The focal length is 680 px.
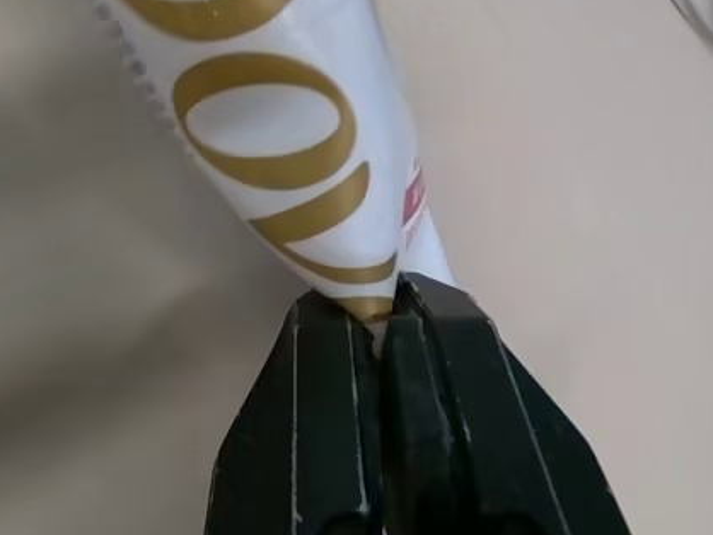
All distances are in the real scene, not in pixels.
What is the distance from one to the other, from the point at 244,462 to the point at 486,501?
0.022m

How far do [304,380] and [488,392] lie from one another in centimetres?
1.8

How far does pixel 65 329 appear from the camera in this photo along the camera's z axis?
0.320ft

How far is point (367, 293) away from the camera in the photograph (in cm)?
7.7

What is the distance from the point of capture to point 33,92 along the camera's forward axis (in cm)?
10.6

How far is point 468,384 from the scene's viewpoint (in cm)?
6.7

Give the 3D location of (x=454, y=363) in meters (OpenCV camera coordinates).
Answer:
(0.010, 0.010, 0.068)

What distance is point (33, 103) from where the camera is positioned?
0.345 ft

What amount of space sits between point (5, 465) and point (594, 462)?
0.073 metres

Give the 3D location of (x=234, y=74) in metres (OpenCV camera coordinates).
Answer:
(-0.011, -0.018, 0.059)

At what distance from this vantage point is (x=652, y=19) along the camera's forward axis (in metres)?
0.317

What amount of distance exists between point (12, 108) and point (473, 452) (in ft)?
0.291

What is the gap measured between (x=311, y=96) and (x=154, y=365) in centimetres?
5.7

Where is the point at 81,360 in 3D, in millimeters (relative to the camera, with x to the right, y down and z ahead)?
(-41, 14, 97)

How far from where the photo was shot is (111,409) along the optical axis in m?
0.096

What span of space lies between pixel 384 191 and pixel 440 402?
23 mm

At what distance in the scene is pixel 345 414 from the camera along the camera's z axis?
0.213 feet

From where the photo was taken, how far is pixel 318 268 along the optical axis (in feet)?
0.241
